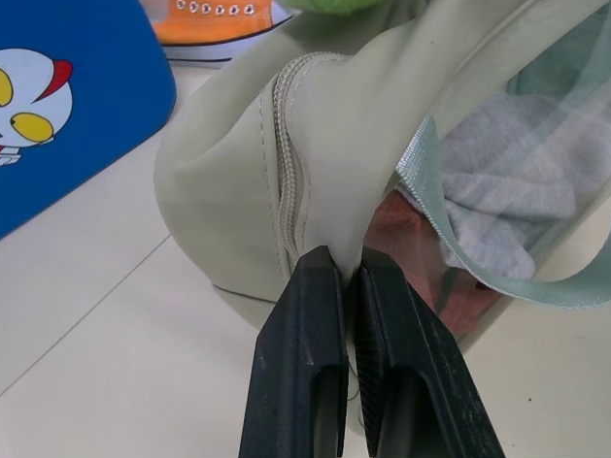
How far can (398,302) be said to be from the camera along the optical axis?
0.230ft

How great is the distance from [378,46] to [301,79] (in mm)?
20

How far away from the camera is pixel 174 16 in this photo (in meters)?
0.391

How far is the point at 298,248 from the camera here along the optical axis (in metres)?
0.114

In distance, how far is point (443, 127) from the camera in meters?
0.097

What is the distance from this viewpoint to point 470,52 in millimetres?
89

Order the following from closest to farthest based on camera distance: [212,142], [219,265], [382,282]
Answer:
[382,282] → [212,142] → [219,265]

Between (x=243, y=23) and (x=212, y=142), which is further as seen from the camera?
(x=243, y=23)

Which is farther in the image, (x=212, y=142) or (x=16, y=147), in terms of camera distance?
(x=16, y=147)

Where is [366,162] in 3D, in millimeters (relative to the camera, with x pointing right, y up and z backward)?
(13, 14, -81)

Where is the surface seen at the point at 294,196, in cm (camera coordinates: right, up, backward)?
(-0.3, 0.9, -10.5)

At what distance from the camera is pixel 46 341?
24.0 cm

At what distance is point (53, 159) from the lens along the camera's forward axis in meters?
0.294

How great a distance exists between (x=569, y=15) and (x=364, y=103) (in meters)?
0.061

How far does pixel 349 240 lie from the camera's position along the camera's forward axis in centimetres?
8.6

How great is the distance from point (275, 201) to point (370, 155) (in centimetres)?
3.9

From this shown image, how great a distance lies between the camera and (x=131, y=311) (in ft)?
0.787

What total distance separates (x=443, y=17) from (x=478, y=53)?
1.5 cm

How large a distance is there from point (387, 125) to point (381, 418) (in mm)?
57

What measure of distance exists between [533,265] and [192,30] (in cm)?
36.4

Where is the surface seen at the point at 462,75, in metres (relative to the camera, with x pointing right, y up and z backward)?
(0.039, 0.038, -0.094)

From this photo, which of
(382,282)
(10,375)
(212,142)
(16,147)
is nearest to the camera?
(382,282)

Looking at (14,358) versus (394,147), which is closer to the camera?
(394,147)
